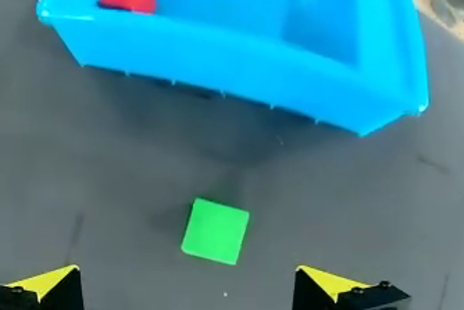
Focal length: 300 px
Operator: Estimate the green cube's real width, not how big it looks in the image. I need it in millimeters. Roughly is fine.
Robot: 30
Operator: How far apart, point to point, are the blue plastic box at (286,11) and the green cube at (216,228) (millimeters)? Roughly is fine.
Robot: 181
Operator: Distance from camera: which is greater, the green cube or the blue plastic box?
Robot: blue plastic box
